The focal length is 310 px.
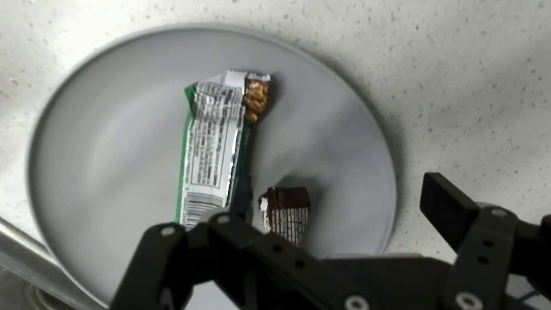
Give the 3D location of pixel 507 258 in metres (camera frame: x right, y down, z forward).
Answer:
(0.060, 0.028, 0.083)

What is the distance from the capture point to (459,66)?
0.207m

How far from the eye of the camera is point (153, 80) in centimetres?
20.4

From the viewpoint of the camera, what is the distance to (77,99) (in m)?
0.203

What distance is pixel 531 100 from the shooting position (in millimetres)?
217

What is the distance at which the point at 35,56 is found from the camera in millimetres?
201

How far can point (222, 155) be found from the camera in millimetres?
200

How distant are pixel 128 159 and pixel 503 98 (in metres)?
0.267

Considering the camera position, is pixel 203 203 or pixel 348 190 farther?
pixel 348 190

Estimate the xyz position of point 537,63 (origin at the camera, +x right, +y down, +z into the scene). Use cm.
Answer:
(17.1, -5.8, 20.7)

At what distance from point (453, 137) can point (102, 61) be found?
0.241 m

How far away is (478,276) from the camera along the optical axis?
76mm

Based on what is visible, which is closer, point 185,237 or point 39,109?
point 185,237

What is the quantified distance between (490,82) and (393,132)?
0.070 m

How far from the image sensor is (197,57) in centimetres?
19.7

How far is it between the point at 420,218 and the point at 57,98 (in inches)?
10.86

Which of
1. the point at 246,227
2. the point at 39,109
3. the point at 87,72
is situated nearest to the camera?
the point at 246,227

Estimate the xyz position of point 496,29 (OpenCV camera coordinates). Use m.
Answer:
(0.138, -0.077, 0.198)

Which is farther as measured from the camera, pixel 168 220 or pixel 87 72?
pixel 168 220

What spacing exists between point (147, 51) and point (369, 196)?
183 mm

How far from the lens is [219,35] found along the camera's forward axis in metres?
0.187

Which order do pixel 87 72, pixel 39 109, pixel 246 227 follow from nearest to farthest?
pixel 246 227 → pixel 87 72 → pixel 39 109

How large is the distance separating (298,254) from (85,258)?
24.1 centimetres
